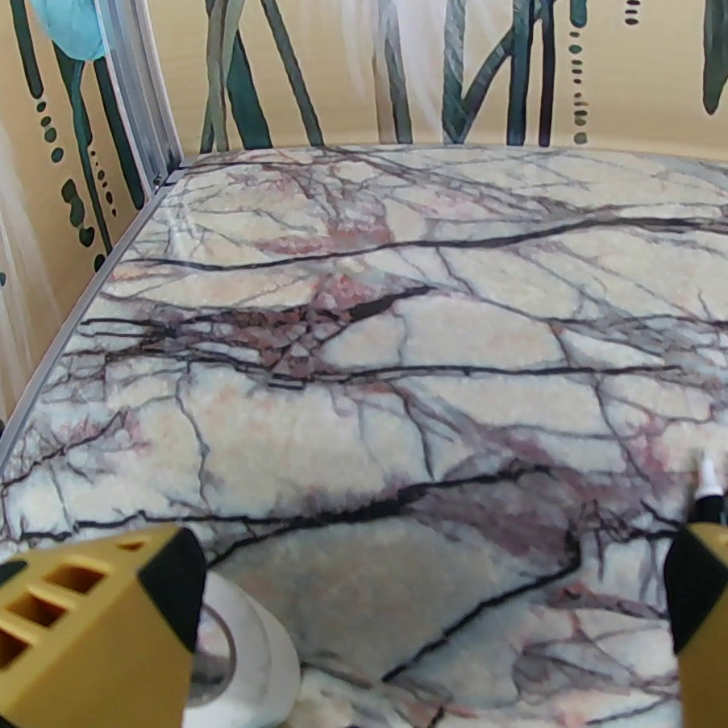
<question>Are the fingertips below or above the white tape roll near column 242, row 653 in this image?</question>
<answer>Above.</answer>
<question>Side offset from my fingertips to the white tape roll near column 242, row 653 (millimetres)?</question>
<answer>Left by 55 millimetres.</answer>
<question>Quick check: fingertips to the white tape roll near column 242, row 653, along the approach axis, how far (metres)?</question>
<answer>Around 0.007 metres.</answer>
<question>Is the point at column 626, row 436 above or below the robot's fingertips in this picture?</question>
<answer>Above.</answer>
